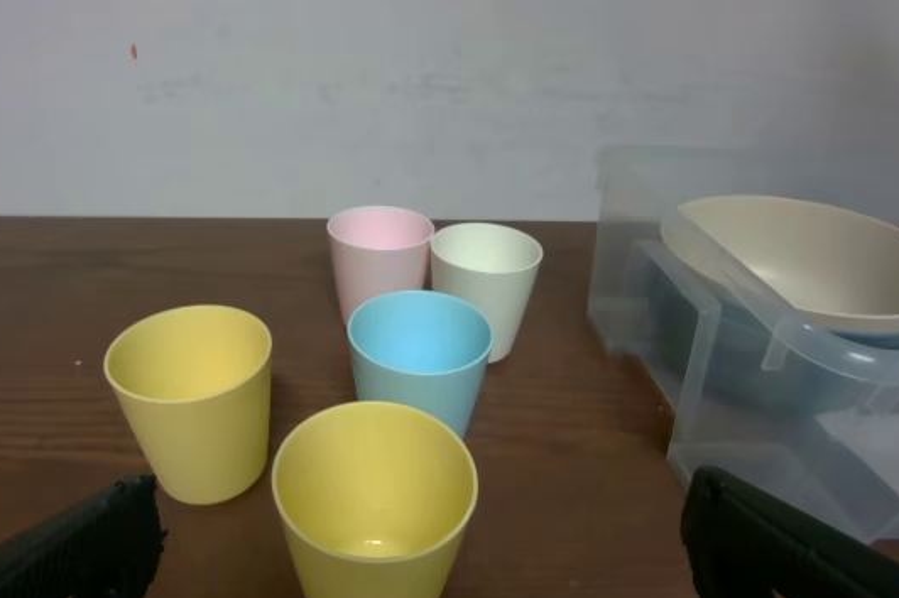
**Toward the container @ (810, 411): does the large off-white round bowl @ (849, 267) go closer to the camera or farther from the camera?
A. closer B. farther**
A

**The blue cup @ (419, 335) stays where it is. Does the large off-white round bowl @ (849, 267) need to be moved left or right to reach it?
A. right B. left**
B

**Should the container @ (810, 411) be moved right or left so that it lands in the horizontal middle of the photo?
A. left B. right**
A

